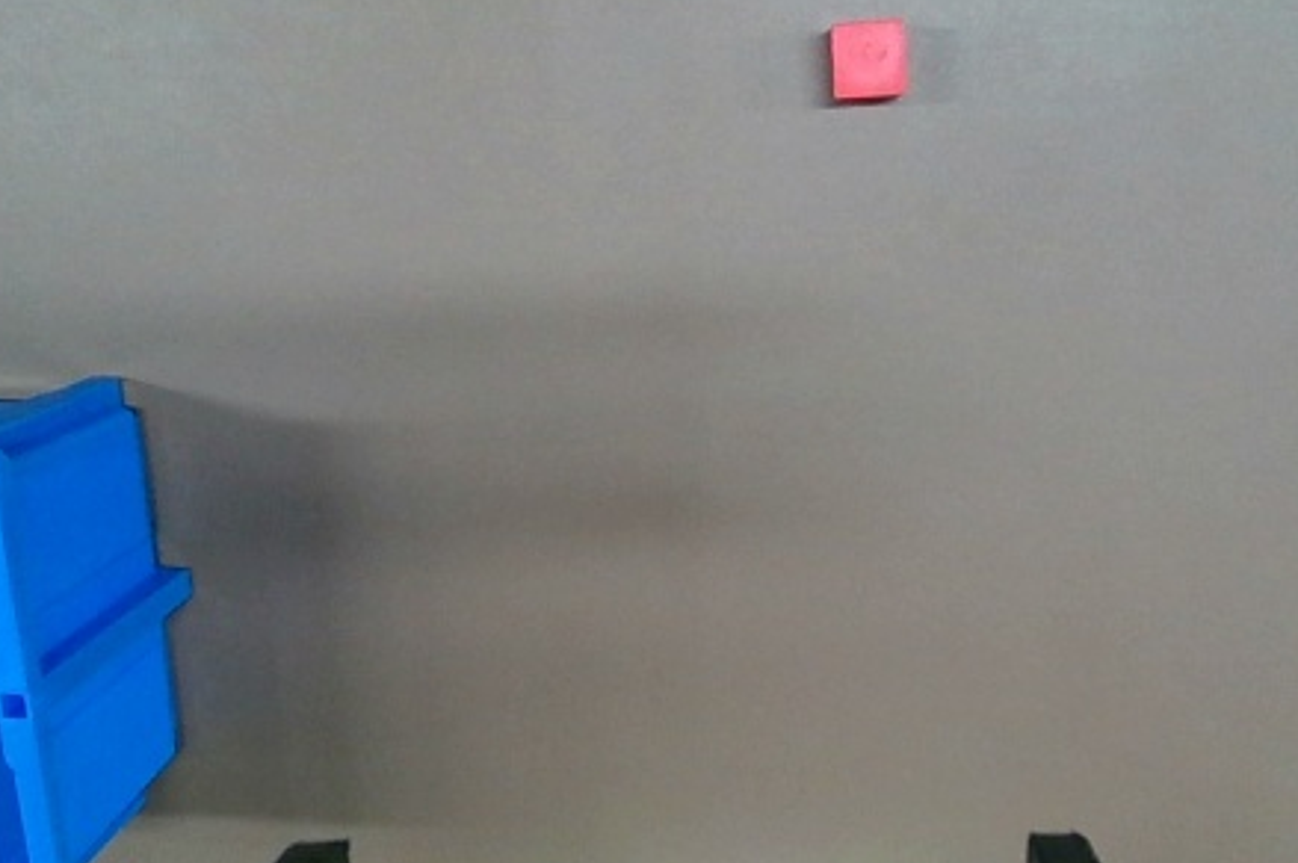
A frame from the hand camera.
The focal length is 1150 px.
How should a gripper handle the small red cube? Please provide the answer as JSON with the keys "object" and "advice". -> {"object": "red cube", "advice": "Align the jaws with two opposite side faces, close them gently and lift straight up."}
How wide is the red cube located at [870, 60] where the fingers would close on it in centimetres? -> 3.9 cm
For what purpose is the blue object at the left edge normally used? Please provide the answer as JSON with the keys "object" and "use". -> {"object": "blue bin", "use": "storing and sorting small items"}
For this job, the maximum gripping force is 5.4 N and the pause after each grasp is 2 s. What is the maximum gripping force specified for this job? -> The maximum gripping force is 5.4 N.
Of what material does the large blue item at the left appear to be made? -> It appears to be made of rigid plastic.
